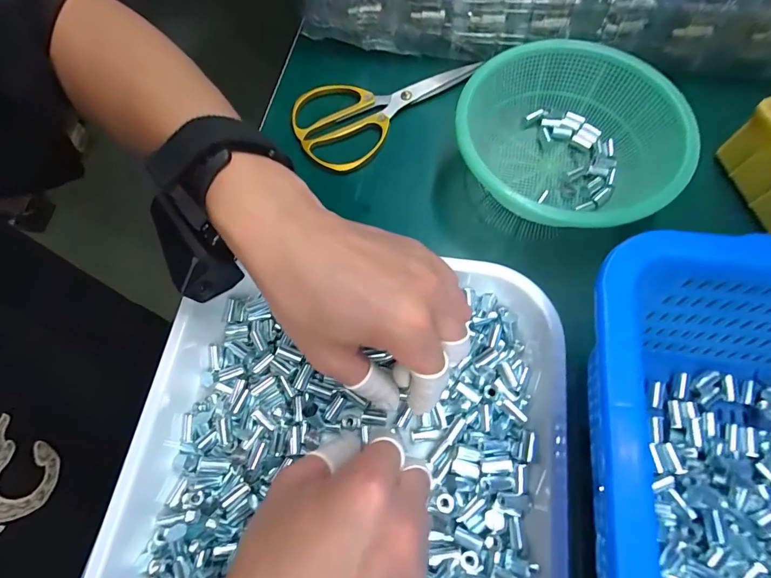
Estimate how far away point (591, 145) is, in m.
0.280
